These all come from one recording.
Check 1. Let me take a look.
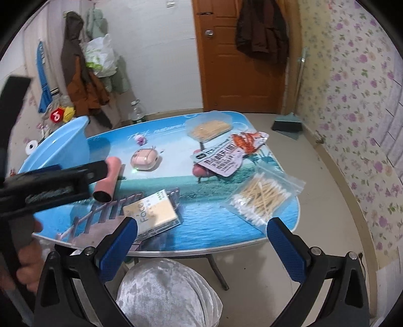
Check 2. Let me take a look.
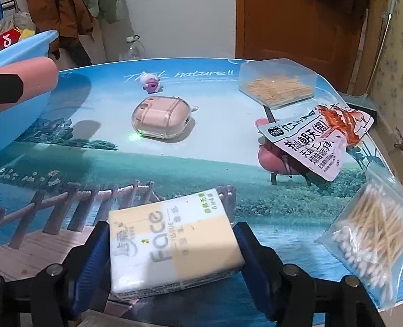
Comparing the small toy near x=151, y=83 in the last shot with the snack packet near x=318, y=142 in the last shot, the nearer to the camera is the snack packet.
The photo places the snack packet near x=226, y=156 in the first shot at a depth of 26 centimetres.
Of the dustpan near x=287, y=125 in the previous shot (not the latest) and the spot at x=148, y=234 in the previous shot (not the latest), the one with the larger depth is the dustpan near x=287, y=125 in the previous shot (not the latest).
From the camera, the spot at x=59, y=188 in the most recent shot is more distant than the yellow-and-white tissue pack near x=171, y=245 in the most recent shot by 5 centimetres.
